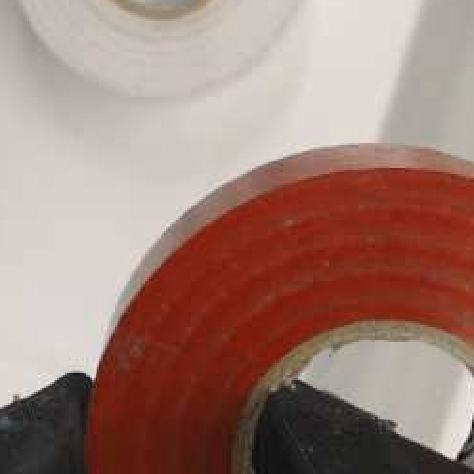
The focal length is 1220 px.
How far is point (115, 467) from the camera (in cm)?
15.1
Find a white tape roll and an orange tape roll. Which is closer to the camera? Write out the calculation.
White tape roll: at (134, 46), depth ~ 30.4 cm
Orange tape roll: at (343, 243), depth ~ 14.0 cm
Depths: 14.0 < 30.4
Closer to the camera: orange tape roll
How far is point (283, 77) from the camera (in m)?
0.323
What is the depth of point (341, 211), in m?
0.139
